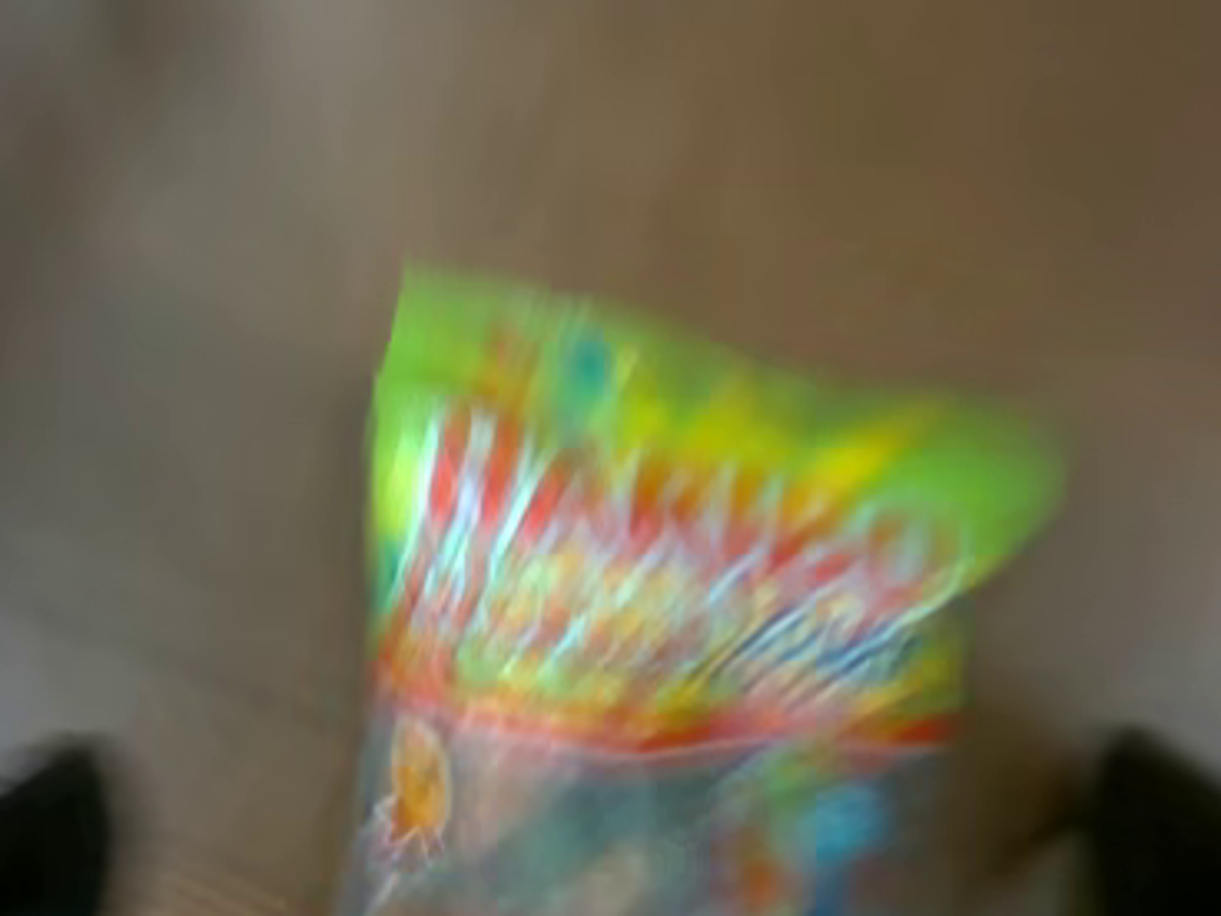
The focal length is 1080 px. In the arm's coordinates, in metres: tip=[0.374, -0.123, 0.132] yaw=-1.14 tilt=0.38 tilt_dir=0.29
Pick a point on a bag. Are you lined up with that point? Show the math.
Bag: pixel (681, 529)
Where the gripper would land: (568, 526)
Error right in the image ~ 0.023 m
Error up in the image ~ -0.001 m
Image right, in the arm's axes = (cos(yaw), sin(yaw)) = (cos(-1.14), sin(-1.14)) = (0.418, -0.909)
Image up, in the arm's axes = (-sin(yaw), cos(yaw)) = (0.909, 0.418)
Move = error right * image right + error up * image up = 0.023 * (0.418, -0.909) + (-0.001) * (0.909, 0.418) = (0.009, -0.021) m
Target = tip + move = (0.374, -0.123) + (0.009, -0.021) = (0.383, -0.144) m
Distance to move = sqrt(0.009**2 + (-0.021)**2) = 0.023 m
Lined up (within 0.02 m)? 0.023 >= 0.02, so no
